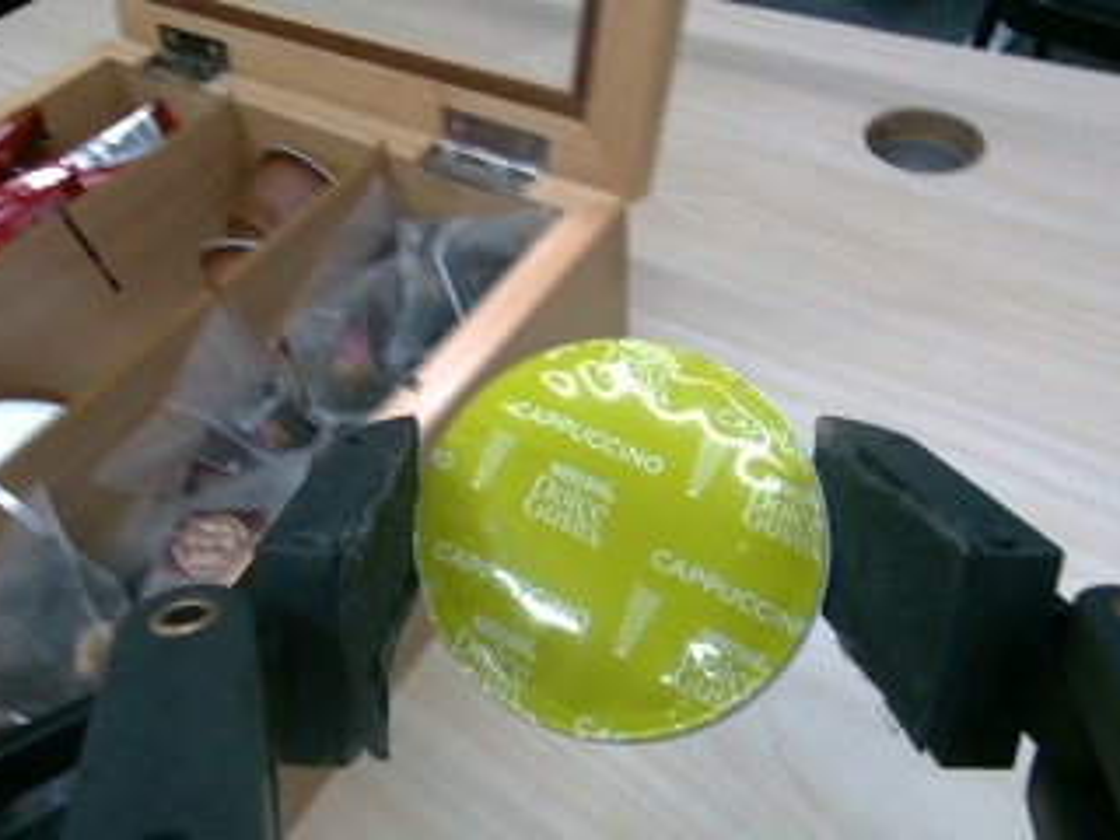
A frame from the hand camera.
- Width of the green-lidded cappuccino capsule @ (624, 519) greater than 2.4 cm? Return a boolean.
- True
